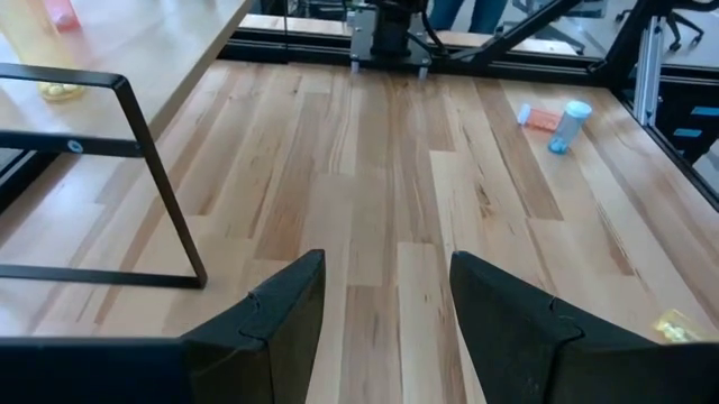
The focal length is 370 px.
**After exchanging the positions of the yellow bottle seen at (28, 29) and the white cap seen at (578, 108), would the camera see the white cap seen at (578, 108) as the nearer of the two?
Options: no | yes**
yes

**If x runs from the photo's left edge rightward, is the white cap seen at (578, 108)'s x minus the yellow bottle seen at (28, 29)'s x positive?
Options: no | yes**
yes

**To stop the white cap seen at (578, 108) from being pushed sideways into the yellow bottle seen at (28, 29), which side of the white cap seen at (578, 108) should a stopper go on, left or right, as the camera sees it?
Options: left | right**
left

